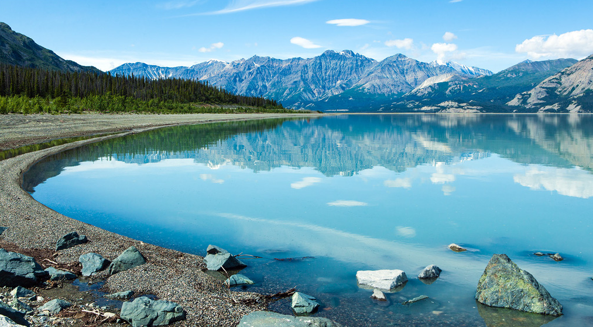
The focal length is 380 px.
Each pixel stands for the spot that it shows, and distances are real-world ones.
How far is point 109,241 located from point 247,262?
12.8 ft

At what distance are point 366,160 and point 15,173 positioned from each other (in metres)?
21.8

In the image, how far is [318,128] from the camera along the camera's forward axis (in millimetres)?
76312

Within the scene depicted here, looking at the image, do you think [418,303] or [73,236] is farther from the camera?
[73,236]

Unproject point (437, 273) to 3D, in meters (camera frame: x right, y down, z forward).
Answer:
(3.22, 2.52, 8.67)

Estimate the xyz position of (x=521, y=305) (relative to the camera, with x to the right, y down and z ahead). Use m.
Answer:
(4.28, 2.70, 7.23)

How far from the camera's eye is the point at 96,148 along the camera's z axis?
33562mm

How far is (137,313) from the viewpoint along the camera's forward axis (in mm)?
6227

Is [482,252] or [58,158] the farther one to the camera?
[58,158]

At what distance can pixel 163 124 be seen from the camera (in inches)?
2744

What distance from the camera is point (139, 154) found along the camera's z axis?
30750 mm

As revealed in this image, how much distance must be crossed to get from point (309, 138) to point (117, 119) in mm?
43305

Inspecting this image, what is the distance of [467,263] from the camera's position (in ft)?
31.1

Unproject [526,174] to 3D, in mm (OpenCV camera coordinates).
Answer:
(13603, 623, 22438)

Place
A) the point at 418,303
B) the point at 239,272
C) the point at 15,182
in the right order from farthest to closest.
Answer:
the point at 15,182 → the point at 239,272 → the point at 418,303

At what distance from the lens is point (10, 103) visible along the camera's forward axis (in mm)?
62062

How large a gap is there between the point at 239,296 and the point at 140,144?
113 ft

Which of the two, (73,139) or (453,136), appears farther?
(453,136)

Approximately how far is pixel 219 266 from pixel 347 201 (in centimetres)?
817

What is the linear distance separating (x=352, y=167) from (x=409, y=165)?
13.5 feet

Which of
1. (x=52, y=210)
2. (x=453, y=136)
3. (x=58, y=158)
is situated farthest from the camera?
(x=453, y=136)

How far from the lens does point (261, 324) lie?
5.92 meters

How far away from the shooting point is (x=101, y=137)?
43.3 meters
